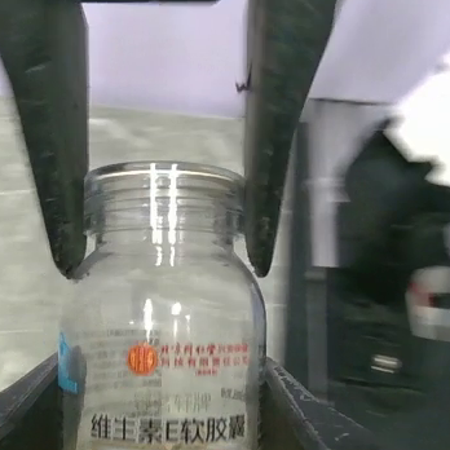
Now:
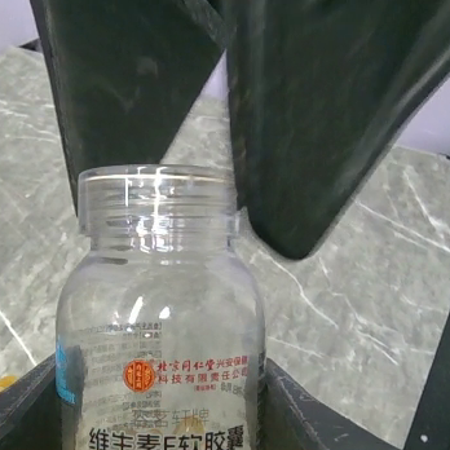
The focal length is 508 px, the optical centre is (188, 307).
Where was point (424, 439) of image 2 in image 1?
hidden
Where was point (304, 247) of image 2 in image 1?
moved
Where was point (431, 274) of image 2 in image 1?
hidden
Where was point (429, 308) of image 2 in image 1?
hidden
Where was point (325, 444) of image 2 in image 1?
on the gripper
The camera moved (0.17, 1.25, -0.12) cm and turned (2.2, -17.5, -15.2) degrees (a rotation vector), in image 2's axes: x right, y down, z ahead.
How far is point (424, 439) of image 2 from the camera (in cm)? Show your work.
Match in image 1: hidden, so can't triangulate
Depth ≈ 36.4 cm
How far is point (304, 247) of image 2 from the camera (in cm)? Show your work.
Match in image 1: it moved, so can't triangulate
Depth ≈ 7.8 cm
